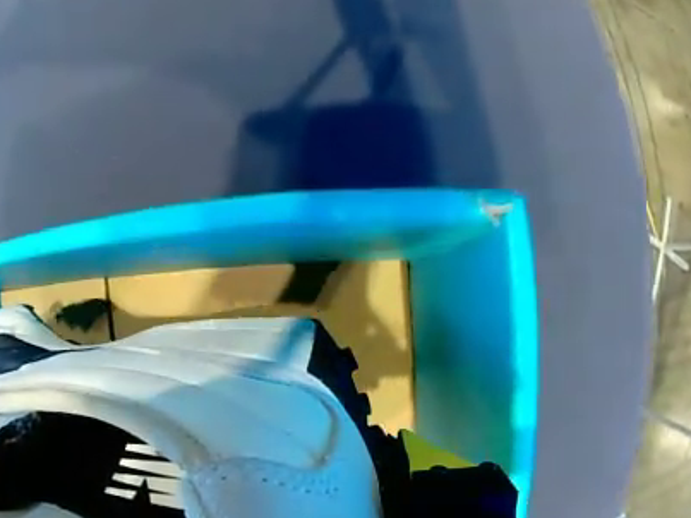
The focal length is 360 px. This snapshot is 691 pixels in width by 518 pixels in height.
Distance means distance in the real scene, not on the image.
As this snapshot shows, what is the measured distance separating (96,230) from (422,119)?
216mm

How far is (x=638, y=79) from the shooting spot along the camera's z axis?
1.113 metres

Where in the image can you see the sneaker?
(151, 407)

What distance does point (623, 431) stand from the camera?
236mm

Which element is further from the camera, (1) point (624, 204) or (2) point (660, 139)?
(2) point (660, 139)

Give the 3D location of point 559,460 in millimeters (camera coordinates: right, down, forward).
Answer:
(181, 168, 233)

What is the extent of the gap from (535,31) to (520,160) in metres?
0.144

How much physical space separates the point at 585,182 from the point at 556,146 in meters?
0.038

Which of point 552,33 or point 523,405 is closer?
point 523,405

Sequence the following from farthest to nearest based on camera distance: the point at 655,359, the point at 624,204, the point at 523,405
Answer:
the point at 655,359 → the point at 624,204 → the point at 523,405

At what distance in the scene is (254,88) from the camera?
236mm

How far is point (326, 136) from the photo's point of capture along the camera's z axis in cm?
23.7

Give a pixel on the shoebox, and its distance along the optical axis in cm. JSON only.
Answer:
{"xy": [254, 225], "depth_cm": 9.6}

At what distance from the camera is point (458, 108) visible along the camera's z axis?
24.2cm

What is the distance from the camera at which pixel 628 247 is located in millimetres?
243

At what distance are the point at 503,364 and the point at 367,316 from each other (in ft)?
0.437

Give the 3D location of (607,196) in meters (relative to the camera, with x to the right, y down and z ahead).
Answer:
(0.218, -0.059, 0.244)

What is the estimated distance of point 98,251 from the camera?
102 mm

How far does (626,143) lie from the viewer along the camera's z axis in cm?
24.9
